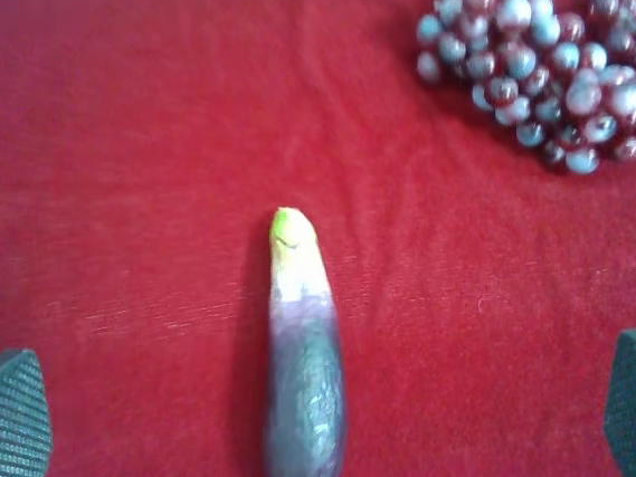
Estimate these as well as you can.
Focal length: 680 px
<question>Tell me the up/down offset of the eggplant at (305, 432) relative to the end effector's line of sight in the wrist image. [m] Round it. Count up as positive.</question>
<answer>-0.15</answer>
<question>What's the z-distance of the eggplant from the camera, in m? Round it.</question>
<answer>0.33</answer>
